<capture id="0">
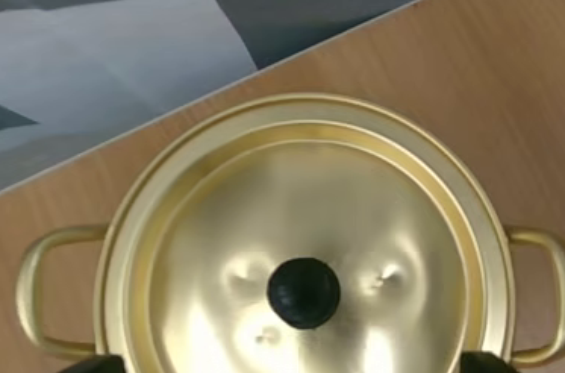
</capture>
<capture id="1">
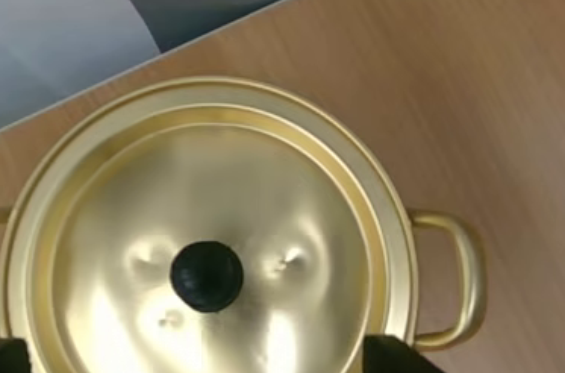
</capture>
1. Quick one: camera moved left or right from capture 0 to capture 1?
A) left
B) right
B) right
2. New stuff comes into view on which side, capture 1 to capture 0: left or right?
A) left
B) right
A) left
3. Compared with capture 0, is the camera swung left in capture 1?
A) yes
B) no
B) no
